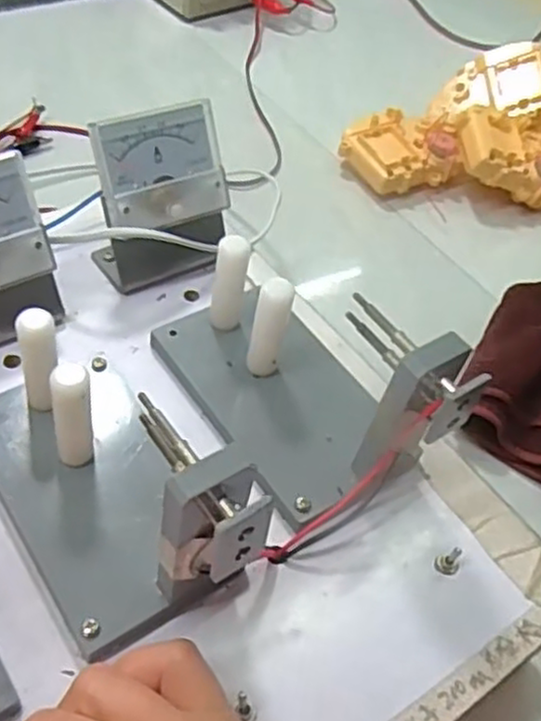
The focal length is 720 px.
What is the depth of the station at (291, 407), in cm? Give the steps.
Edge pixels: (263, 488), (459, 335)
Real size: about 10.4 cm
Size in pixels = sqrt((459 - 263)^2 + (488 - 335)^2) = 249 px
Distance from the camera = focal length * real size / size in pixels = 720 * 10.4 / 249 = 30.1 cm
